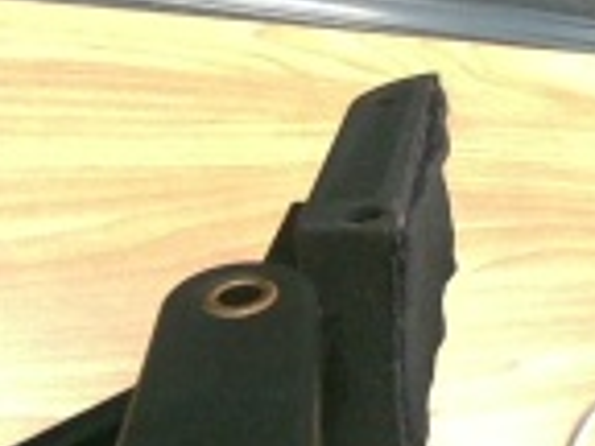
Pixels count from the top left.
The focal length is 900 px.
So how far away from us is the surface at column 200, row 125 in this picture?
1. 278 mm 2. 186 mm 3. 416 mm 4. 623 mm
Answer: 3. 416 mm
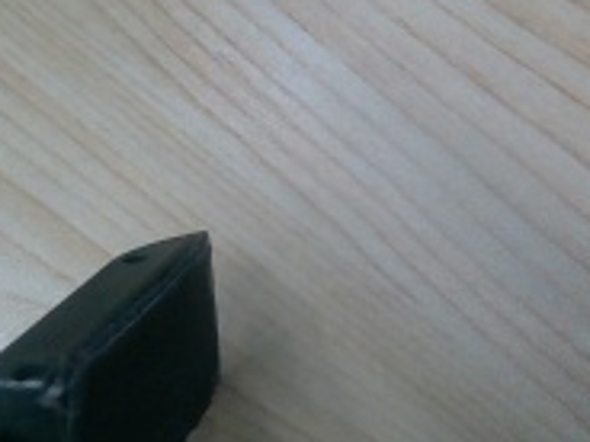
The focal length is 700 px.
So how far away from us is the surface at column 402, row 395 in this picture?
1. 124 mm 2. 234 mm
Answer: 1. 124 mm
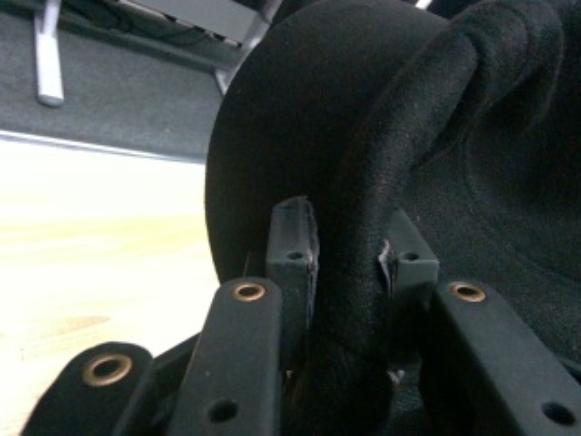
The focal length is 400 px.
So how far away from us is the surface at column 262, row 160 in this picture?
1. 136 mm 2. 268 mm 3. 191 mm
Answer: 1. 136 mm
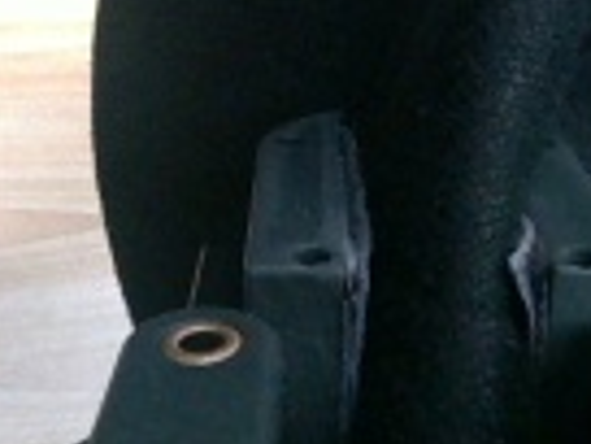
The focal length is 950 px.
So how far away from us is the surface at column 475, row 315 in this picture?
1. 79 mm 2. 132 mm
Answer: 1. 79 mm
